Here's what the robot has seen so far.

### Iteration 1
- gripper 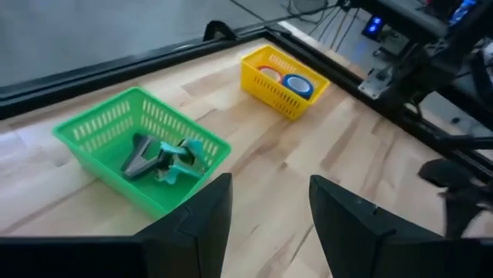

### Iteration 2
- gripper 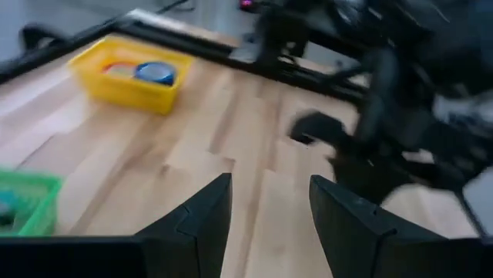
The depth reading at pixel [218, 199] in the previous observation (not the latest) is 8.0 centimeters.
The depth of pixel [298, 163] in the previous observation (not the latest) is 47.9 centimeters.
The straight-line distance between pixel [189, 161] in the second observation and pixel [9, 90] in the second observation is 38.2 centimeters.
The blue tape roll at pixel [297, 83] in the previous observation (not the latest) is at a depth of 56.0 centimeters.
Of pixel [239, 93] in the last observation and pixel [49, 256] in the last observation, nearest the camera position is pixel [49, 256] in the last observation.
